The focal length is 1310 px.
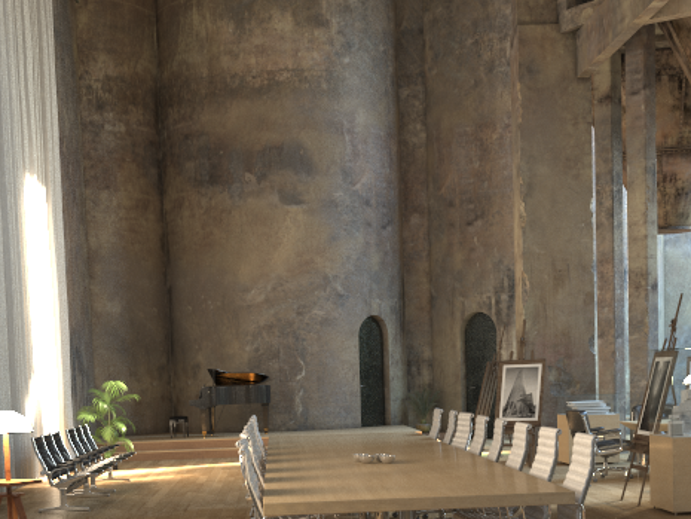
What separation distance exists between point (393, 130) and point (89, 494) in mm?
13909

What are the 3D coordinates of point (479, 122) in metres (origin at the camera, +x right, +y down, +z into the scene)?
(2.70, -2.69, 27.31)

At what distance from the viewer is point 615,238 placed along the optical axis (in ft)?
69.3

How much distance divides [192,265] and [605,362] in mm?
9551

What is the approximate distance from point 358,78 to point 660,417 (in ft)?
83.7

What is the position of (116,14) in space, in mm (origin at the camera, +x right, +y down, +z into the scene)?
(-4560, -4779, 27290)

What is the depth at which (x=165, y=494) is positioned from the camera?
16.0 metres

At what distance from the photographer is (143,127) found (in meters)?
27.6

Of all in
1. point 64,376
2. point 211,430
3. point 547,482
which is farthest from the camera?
point 211,430

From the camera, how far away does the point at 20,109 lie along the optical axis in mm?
18960

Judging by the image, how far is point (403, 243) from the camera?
2842cm

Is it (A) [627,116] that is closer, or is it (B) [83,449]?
(B) [83,449]

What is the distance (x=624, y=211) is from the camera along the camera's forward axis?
1066 inches

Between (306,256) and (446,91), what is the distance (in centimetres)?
468

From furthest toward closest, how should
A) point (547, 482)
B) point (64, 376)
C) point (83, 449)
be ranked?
point (64, 376)
point (83, 449)
point (547, 482)

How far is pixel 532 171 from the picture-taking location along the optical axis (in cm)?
2013

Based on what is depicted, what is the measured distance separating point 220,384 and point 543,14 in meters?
9.44

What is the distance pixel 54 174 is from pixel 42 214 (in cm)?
148

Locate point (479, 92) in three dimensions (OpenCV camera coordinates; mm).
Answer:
(2690, -3271, 27362)

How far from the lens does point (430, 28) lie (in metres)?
28.5

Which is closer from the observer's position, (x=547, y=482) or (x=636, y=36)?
(x=547, y=482)

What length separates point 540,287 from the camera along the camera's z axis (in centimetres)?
1998
